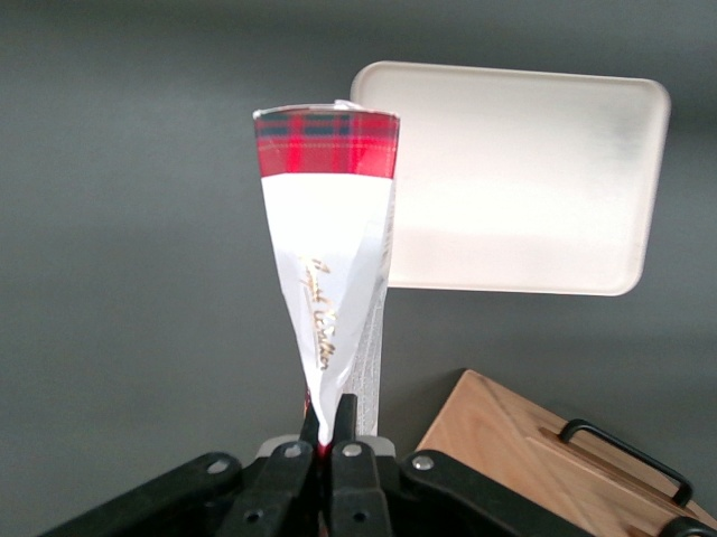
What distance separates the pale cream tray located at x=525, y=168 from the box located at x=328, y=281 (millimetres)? 477 mm
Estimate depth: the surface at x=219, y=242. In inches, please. 21.3 in, roughly.
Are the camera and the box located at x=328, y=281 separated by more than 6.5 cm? Yes.
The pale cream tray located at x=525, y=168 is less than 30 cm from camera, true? No.
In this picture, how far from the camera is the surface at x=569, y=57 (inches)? Maybe 20.0 in.
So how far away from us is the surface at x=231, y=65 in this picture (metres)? 0.501 m or so.
